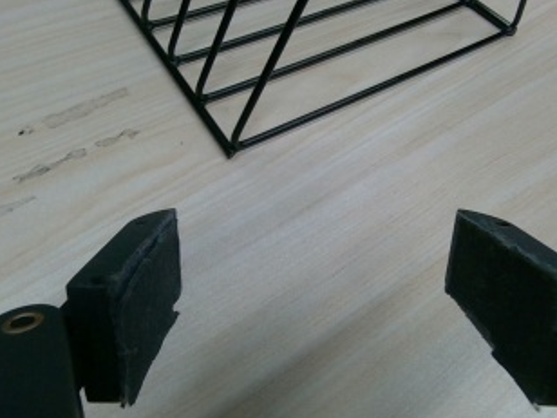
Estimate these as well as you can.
In this picture, how far from the camera is pixel (x=208, y=151)? Roughly is fine.
=> Approximately 0.17m.
Compute the depth of pixel (x=364, y=241) in camera coordinates. Roughly is fine.
=> Approximately 0.16m.
If you measured straight from pixel (x=208, y=151) to pixel (x=364, y=241) with a ruler, what would you get? Roughly is fine.
=> Approximately 0.08m.
Camera distance of pixel (x=252, y=270)? Roughly is fine.
=> Approximately 0.15m.
Which is nearest the camera out of pixel (x=420, y=395) and pixel (x=433, y=133)?
=> Pixel (x=420, y=395).
Measure pixel (x=433, y=133) to pixel (x=252, y=270), straight line. Roughly is fine.
=> Approximately 0.11m.
